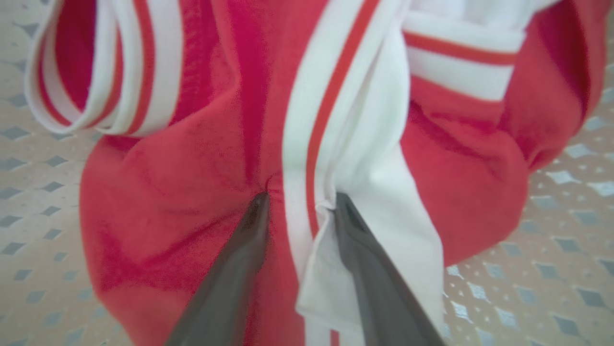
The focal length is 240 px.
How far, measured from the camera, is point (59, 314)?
10.9 centimetres
